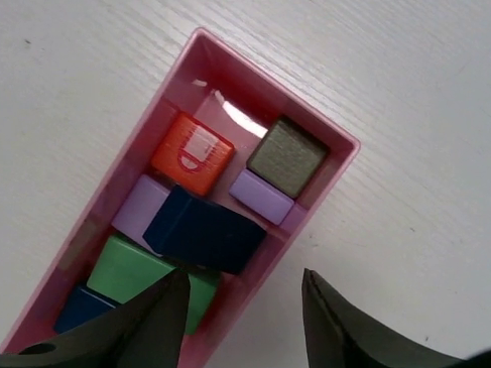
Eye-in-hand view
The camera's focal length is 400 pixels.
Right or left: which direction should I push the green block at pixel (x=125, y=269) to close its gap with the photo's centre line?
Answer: Right.
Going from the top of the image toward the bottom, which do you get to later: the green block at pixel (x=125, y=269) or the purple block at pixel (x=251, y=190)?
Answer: The green block.
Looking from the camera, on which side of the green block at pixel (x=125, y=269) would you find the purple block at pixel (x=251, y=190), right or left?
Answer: Right.
